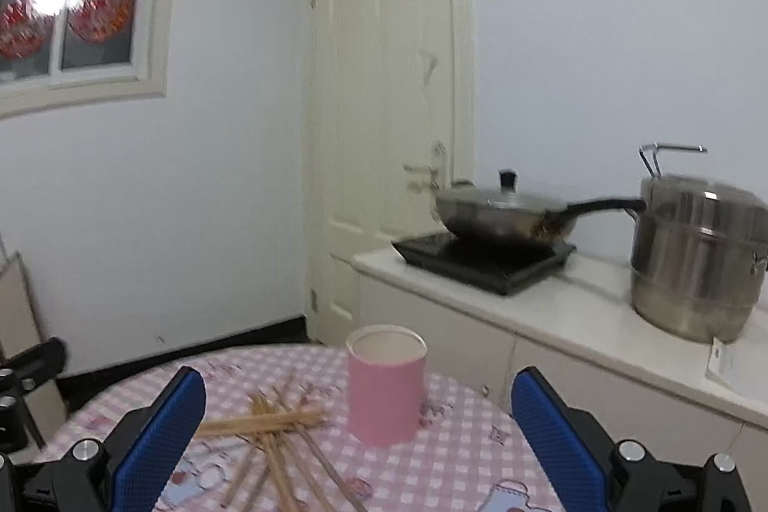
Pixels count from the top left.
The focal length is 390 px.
Input: If the robot kept only the right half of the image, would the black induction hob at (x=501, y=270) still be visible?
[A] yes [B] no
Output: A
Input: On which side should I place a label so it sits over the black induction hob at (x=501, y=270), right or left?
[A] right [B] left
Output: A
Input: A list sorted from nearest to farthest from the camera puts the wok at (x=477, y=214) before the pink cup at (x=394, y=385). Is that order wrong or correct?
[A] correct [B] wrong
Output: B
